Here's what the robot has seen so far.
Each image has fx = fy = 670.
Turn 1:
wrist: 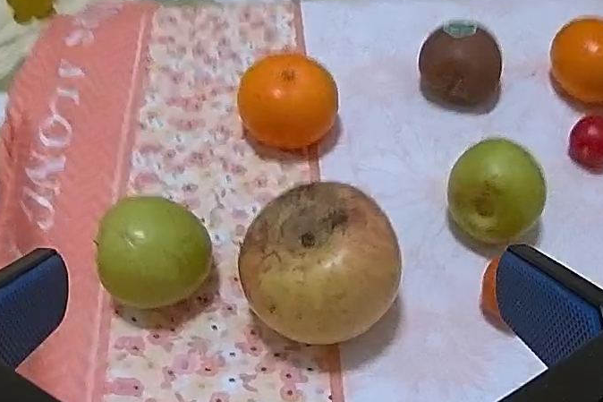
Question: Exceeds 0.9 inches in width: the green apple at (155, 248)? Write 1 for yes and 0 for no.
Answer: 1

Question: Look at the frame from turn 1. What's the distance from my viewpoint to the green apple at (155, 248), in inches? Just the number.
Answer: 11.5

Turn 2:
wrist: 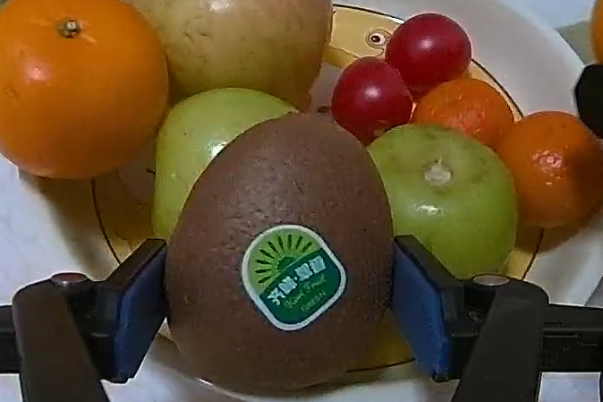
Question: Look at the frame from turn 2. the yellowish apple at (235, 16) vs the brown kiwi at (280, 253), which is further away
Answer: yellowish apple

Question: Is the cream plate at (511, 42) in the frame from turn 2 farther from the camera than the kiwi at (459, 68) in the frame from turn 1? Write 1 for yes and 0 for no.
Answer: 0

